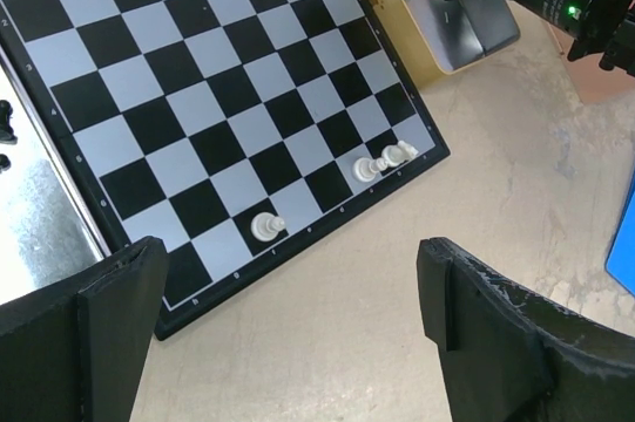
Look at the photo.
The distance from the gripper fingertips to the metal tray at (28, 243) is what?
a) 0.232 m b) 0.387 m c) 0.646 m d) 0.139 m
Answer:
a
